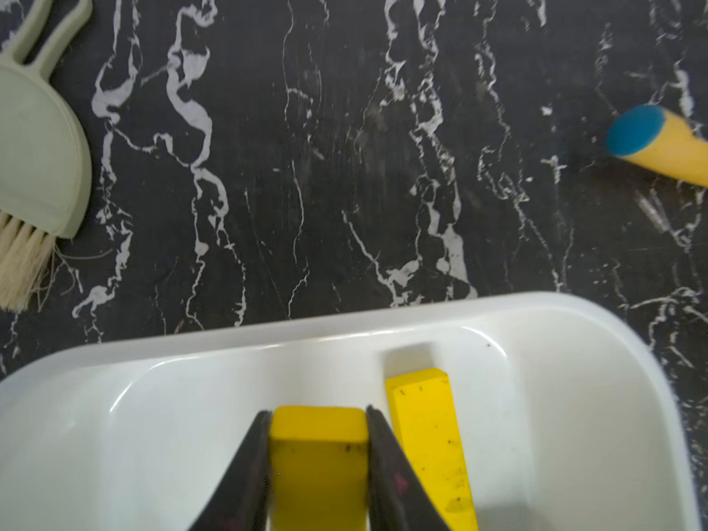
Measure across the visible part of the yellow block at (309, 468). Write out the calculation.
Real span ≈ 2.5 cm
Opposite edges: (271, 468), (367, 468)
Span in pixels = 367 − 271 = 96 px
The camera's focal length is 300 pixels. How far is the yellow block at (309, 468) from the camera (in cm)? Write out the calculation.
Distance from the camera = focal length × real span / span in pixels = 300 × 2.5 / 96 = 7.8 cm
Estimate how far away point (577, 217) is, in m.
0.18
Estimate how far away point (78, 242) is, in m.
0.15
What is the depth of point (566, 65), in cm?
18.3
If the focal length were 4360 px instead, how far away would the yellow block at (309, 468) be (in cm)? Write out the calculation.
Distance from the camera = focal length × real span / span in pixels = 4360 × 2.5 / 96 = 113.5 cm
